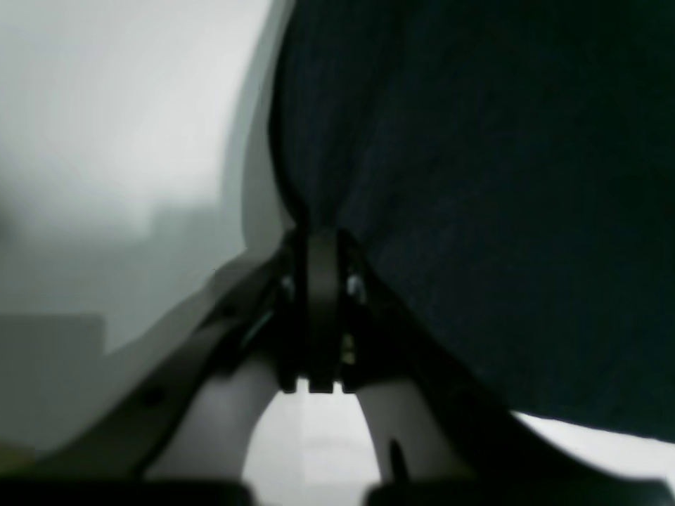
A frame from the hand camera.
What's the range from the camera to point [410, 133]?
=> 5.2 inches
What's the camera's distance to point [264, 209]?
=> 5.3 inches
distance from camera to point [112, 102]?
=> 5.0 inches
